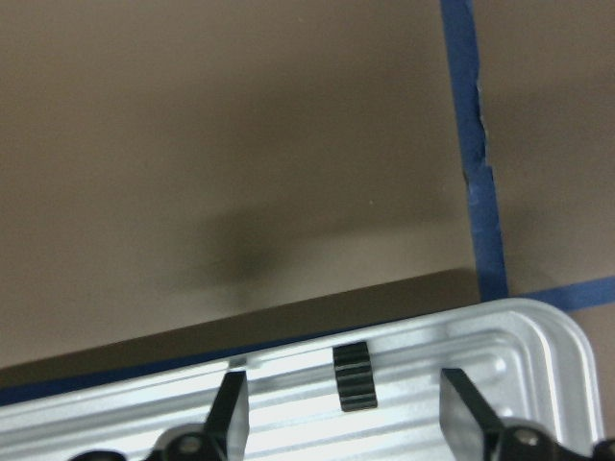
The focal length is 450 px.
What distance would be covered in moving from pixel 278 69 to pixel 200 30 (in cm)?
2.8

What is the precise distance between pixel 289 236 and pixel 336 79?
0.056 m

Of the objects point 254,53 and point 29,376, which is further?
point 29,376

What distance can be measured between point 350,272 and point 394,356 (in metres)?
0.034

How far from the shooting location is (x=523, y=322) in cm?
15.5

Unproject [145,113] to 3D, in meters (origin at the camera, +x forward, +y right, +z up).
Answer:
(0.152, -0.056, 0.040)

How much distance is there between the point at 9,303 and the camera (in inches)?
6.44

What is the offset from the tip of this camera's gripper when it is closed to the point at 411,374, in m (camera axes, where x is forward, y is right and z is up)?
(0.001, 0.025, 0.006)

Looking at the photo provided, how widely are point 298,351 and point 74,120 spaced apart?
110mm

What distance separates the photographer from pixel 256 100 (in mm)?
150

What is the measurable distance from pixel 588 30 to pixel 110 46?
6.20 inches

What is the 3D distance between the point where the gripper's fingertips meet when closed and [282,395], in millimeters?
22

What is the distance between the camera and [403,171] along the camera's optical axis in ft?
0.502

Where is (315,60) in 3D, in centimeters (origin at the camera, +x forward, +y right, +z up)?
(14.8, 0.2, 5.6)

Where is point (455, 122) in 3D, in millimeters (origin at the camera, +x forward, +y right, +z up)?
(150, 49, 36)

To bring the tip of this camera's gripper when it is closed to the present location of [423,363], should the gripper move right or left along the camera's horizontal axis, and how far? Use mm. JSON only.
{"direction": "right", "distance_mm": 29}

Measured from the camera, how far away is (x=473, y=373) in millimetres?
161

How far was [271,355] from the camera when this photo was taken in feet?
0.497

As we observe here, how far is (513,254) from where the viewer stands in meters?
0.157

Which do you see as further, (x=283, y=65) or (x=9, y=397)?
(x=9, y=397)

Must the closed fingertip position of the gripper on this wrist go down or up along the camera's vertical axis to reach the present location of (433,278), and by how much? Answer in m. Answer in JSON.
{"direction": "up", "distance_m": 0.041}

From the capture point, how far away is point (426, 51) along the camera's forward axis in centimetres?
14.7

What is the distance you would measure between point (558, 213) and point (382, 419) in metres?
0.096

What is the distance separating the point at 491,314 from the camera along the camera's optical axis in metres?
0.152
